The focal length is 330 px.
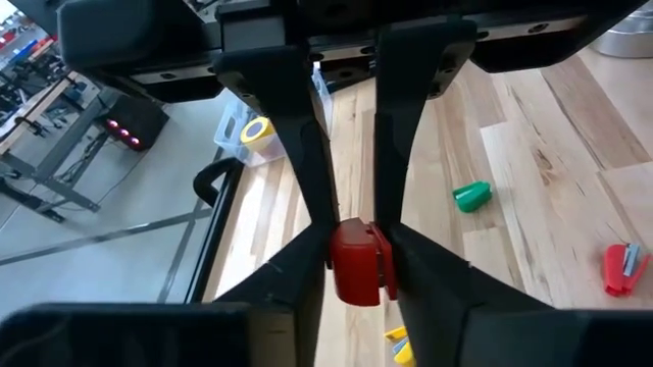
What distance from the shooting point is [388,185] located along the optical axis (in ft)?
0.359

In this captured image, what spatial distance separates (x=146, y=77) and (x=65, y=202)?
3.781 metres

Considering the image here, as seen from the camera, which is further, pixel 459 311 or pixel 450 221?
pixel 450 221

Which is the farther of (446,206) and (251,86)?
(446,206)

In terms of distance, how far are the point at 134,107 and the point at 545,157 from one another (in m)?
3.613

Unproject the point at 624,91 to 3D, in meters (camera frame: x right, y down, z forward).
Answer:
(0.327, -0.105, 0.361)

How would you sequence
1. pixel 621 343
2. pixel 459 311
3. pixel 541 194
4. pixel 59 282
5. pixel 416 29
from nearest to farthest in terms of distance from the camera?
1. pixel 621 343
2. pixel 459 311
3. pixel 416 29
4. pixel 541 194
5. pixel 59 282

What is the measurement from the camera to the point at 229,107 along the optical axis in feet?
2.136

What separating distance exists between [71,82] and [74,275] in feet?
5.990

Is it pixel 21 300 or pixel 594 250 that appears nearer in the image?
pixel 594 250

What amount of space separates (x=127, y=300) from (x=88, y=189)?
192.1 cm

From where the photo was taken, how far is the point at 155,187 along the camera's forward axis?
2762mm

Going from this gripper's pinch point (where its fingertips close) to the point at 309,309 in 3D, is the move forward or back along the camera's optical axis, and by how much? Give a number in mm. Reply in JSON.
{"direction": "back", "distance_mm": 37}

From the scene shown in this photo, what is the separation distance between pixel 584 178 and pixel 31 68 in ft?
14.452

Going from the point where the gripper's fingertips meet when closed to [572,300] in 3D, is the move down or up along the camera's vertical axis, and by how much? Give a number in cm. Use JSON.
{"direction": "down", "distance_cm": 7.6}

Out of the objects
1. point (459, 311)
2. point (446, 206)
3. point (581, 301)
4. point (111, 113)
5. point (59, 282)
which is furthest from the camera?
point (111, 113)

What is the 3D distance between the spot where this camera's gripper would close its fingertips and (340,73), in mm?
76

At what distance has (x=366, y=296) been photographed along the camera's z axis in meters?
0.090

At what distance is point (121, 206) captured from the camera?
284.7 centimetres

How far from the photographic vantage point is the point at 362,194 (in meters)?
0.453

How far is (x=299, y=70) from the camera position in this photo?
4.03 inches

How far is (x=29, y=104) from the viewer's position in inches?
115.40

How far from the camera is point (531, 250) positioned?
1.019 ft

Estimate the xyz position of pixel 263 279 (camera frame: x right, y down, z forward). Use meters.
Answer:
(-0.013, 0.019, 0.067)

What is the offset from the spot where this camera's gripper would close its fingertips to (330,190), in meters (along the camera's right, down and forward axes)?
(-0.010, -0.018, 0.003)

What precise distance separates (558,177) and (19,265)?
13.796 feet

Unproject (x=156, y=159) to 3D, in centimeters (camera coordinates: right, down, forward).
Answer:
(-161.3, -25.3, 308.0)
